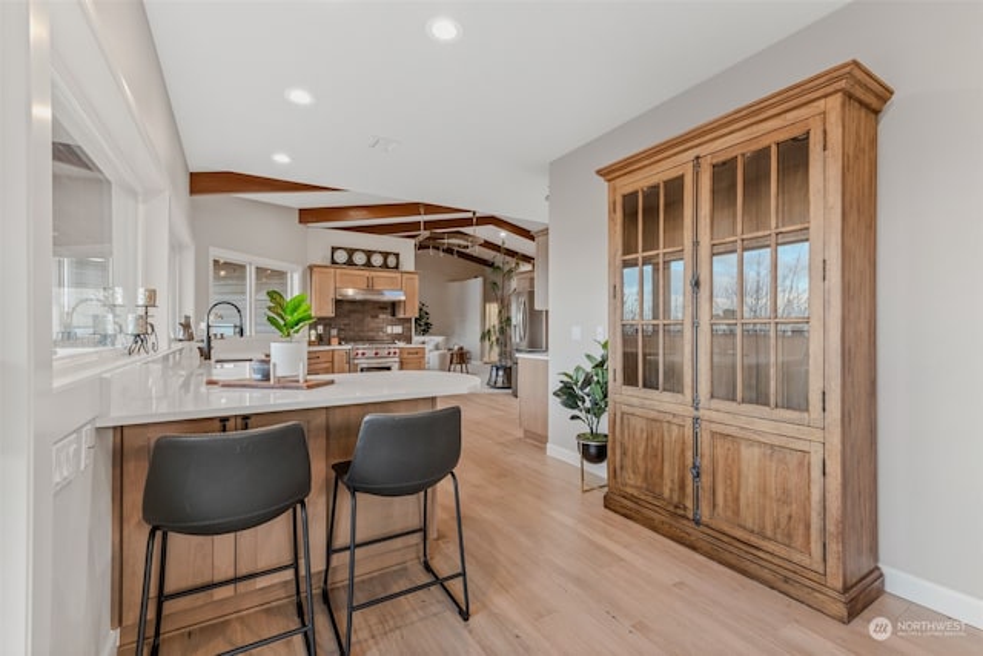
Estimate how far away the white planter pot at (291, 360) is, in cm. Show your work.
Edges: (289, 340), (289, 379)
Physical size: about 18.7 cm
Size in pixels = 379 - 340 = 39 px
Focal length: about 460 px
Distance from the camera = focal length * physical size / size in pixels = 460 * 18.7 / 39 = 220.6 cm
